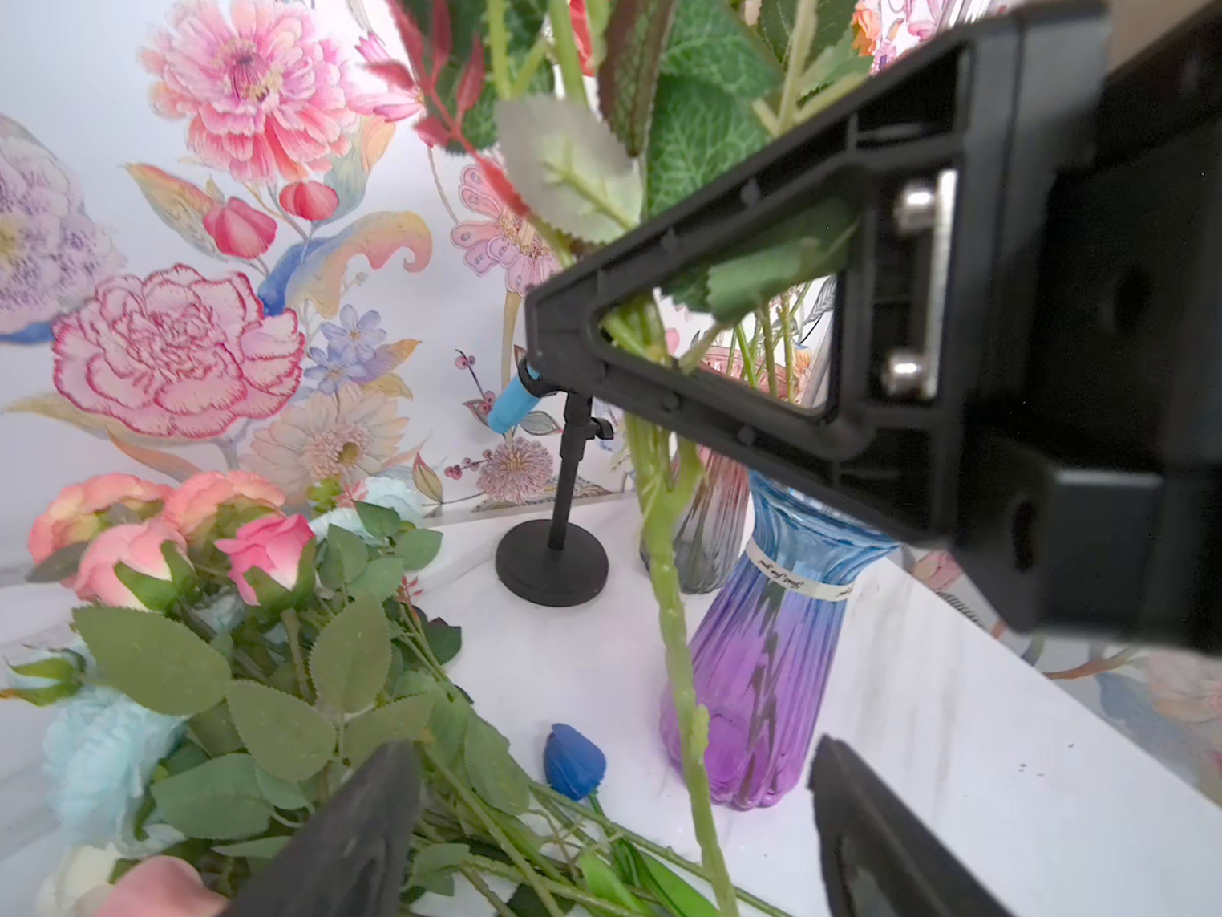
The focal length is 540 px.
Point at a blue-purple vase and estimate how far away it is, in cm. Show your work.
Position in the image: (761, 683)
Edges: (701, 622), (827, 676)
Apparent size = sqrt((827 - 701)**2 + (676 - 622)**2) = 137 px
Actual size ~ 8.1 cm
Distance = focal length * actual size / apparent size = 540 * 8.1 / 137 = 31.9 cm
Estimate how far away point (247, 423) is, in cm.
46.0
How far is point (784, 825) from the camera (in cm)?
36.4
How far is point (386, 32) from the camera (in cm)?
39.0
